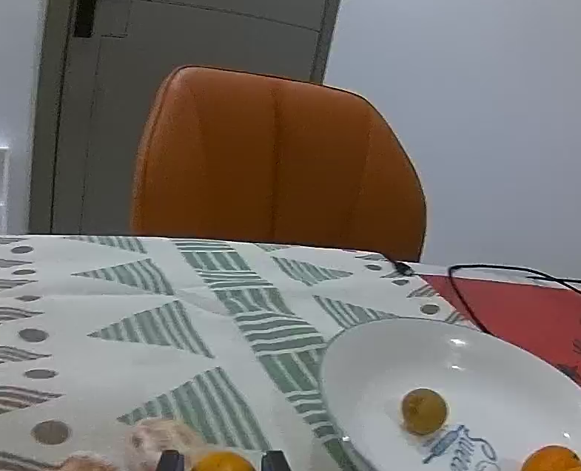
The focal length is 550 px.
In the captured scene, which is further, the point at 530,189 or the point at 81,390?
the point at 530,189

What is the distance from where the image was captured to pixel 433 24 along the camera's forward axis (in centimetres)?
132.3

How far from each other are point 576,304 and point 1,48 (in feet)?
5.069

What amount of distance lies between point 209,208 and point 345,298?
0.330 meters

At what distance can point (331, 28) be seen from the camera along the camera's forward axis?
177.6 centimetres

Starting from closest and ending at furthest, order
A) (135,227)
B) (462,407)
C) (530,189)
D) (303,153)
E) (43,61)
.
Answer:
1. (462,407)
2. (135,227)
3. (303,153)
4. (530,189)
5. (43,61)

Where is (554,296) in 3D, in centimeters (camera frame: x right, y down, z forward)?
(35.0, 6.6, 66.4)

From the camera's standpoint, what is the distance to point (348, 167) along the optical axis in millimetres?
880

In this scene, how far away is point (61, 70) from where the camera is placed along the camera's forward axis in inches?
58.44

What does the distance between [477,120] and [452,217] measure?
0.775ft

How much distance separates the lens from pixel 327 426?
0.300m

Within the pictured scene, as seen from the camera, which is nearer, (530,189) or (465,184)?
(530,189)

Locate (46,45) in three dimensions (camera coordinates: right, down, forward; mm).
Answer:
(-685, -586, 1439)

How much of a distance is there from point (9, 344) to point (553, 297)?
24.62 inches

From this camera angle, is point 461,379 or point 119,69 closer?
point 461,379

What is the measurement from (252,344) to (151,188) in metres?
0.357

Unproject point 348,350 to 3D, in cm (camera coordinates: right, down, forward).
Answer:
(3.5, 6.8, 32.5)

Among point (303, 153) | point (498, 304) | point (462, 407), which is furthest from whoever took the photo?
point (303, 153)

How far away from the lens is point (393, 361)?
13.67 inches

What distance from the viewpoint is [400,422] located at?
1.028 ft

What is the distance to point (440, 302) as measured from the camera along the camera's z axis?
496 millimetres

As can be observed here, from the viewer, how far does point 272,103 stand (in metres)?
0.841

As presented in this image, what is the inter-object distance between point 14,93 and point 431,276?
4.482 feet
